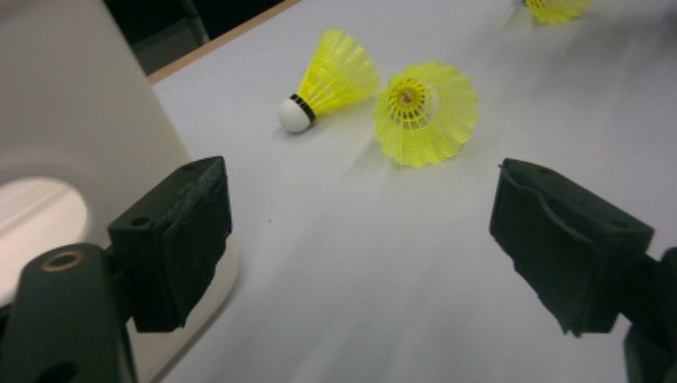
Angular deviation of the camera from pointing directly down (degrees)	47°
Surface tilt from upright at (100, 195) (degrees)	6°
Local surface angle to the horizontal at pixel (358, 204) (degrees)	0°
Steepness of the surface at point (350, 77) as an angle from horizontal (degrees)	71°
